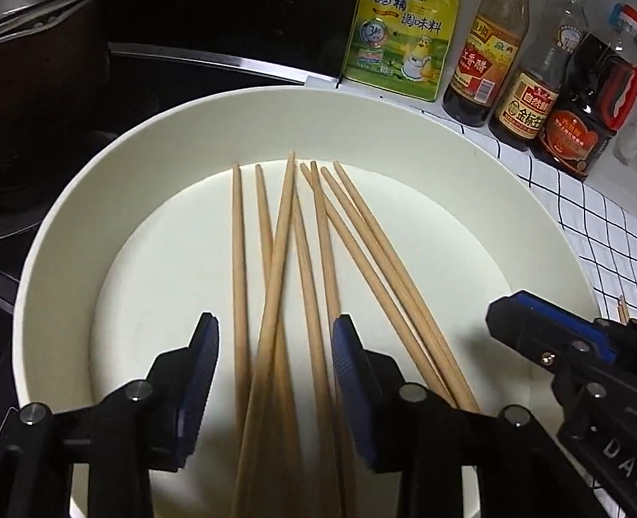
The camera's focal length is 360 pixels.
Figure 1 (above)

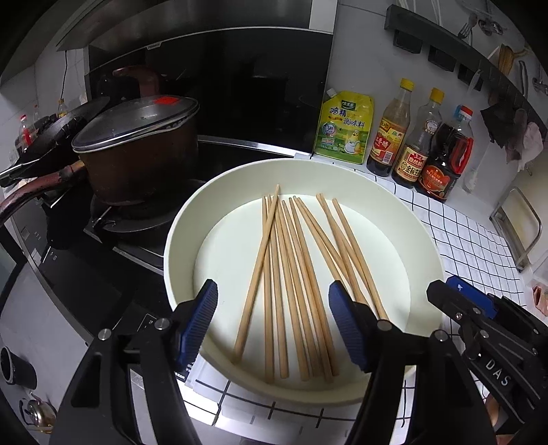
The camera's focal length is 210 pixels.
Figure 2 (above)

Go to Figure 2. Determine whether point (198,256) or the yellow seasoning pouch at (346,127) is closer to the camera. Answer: point (198,256)
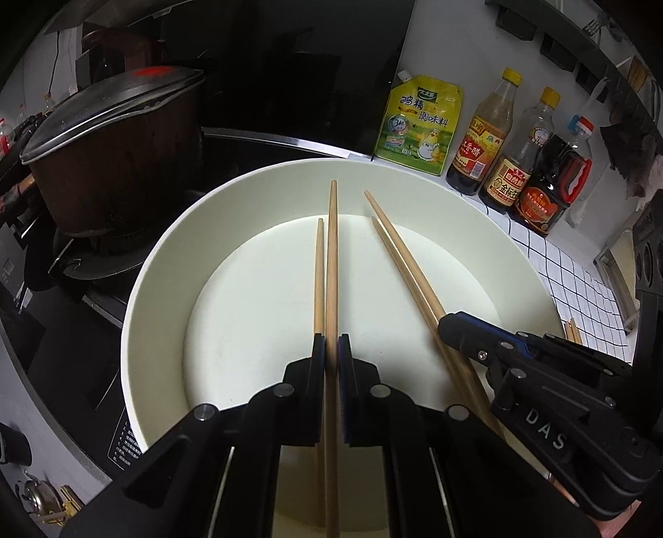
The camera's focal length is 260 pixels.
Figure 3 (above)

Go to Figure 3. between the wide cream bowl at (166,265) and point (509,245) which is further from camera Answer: point (509,245)
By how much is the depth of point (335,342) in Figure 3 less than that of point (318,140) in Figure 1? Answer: 124 mm
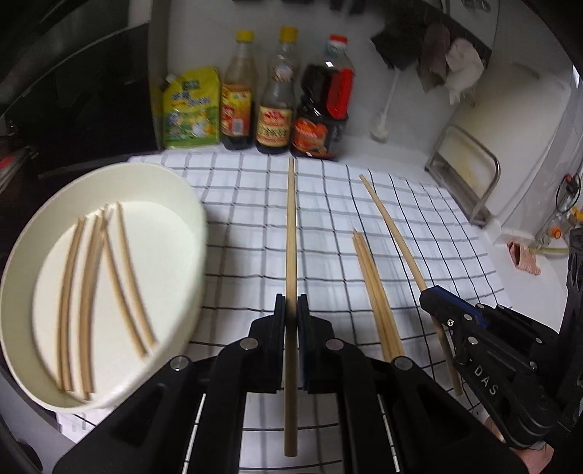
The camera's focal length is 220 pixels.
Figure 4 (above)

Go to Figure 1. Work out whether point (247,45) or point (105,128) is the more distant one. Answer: point (247,45)
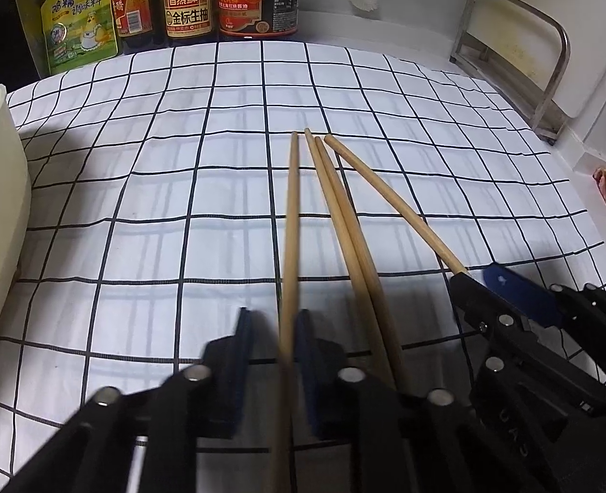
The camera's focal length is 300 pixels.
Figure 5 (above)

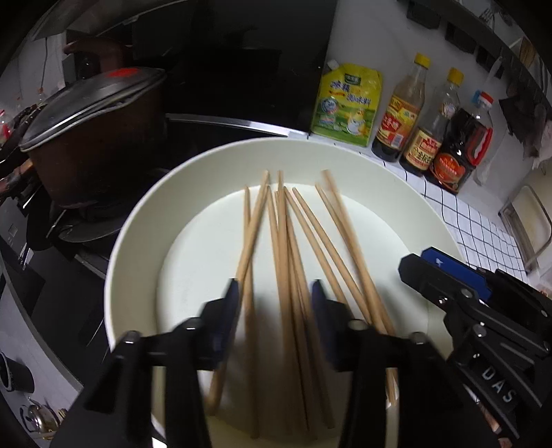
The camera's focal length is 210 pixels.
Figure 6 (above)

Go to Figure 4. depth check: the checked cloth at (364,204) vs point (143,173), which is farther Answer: the checked cloth at (364,204)
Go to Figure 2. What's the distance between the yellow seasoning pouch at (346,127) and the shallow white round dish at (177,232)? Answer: 443 mm
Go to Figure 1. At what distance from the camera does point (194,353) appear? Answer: 96 mm
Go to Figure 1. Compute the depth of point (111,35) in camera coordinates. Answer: 379 mm
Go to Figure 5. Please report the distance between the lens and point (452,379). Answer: 123 mm
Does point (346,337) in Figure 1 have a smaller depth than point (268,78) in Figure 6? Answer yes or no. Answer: yes
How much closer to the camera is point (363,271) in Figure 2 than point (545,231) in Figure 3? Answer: 107 mm
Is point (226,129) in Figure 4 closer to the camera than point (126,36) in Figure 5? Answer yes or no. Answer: no
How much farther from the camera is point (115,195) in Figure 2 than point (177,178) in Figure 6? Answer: 44 mm
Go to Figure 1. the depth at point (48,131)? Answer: 160 mm
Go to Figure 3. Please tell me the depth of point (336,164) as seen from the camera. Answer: 208 mm
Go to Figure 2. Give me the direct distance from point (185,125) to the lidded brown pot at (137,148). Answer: 64 mm
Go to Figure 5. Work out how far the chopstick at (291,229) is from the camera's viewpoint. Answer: 160 mm
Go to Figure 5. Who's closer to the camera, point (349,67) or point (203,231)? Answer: point (203,231)
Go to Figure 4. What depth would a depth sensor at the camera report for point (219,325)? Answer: 198 mm
